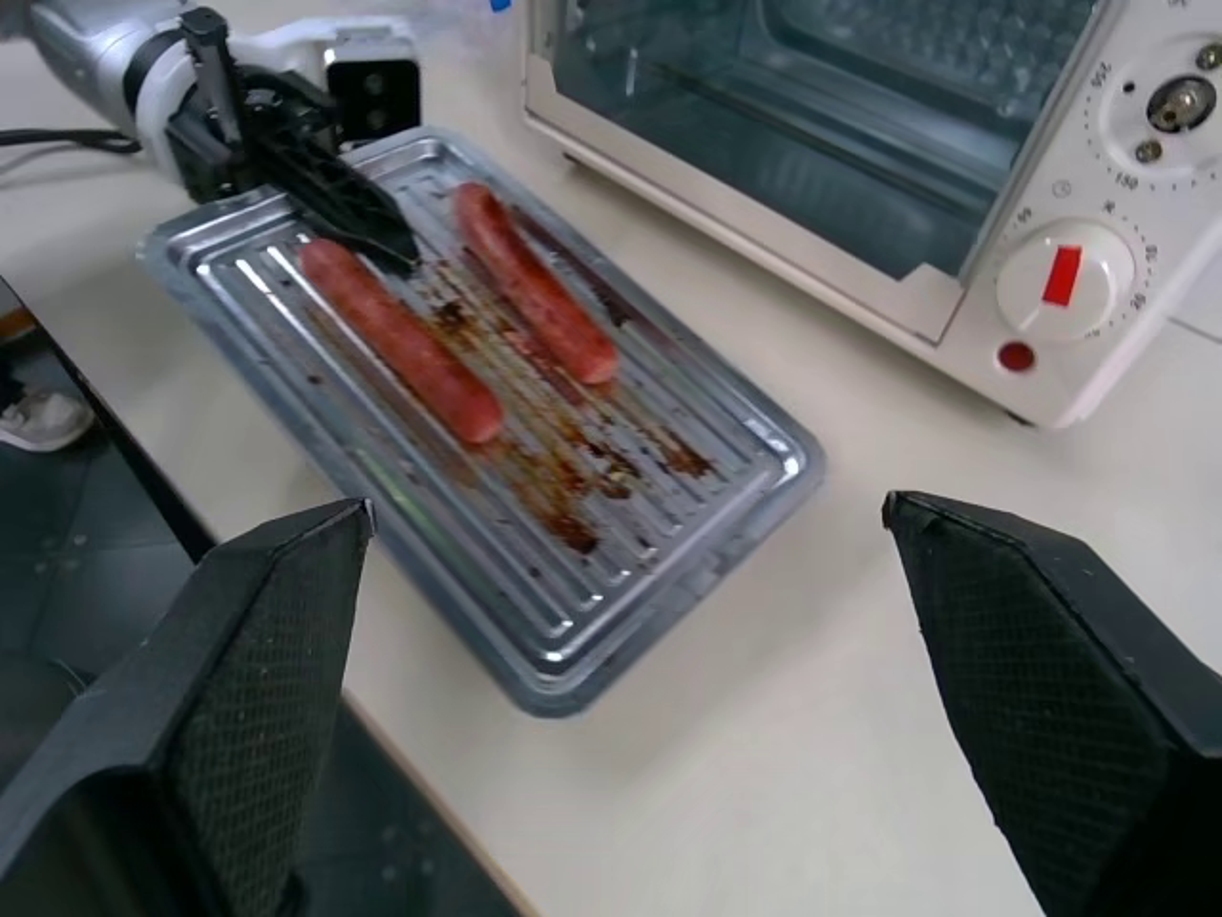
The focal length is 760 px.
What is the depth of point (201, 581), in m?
0.074
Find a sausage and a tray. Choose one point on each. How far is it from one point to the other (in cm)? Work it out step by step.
Sausage: at (401, 339), depth ≈ 27.2 cm
Tray: at (566, 539), depth ≈ 24.9 cm
Gap across the image ≈ 9.2 cm
Depth gap = 27.2 − 24.9 = 2.3 cm
Total distance = √(gap across the image² + depth gap²) = √(9.2² + 2.3²) = 9.5 cm
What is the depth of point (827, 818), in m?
0.219
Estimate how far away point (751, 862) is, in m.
0.212
